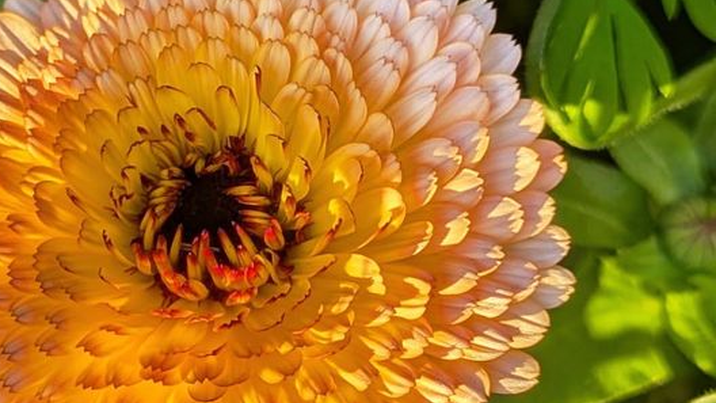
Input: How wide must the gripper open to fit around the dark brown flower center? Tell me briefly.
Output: Maybe 0.016 metres.
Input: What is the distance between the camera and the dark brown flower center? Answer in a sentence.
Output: The camera is 0.203 metres from the dark brown flower center.
